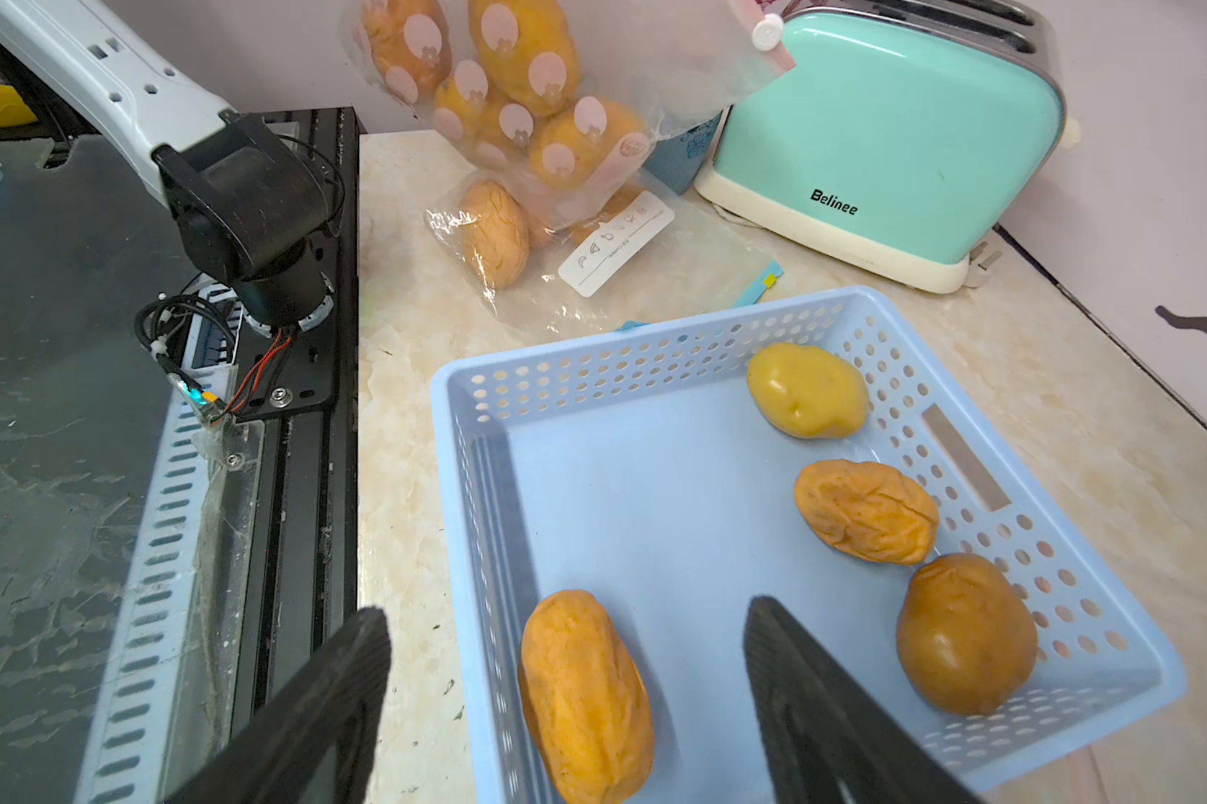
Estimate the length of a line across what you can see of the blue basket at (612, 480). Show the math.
True size ≈ 34.4 cm
Edges: (453, 598), (1070, 521)
Size in pixels = sqrt((1070 - 453)^2 + (598 - 521)^2) = 622 px
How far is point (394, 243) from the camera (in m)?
0.481
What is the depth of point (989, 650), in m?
0.261
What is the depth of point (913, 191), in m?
0.427
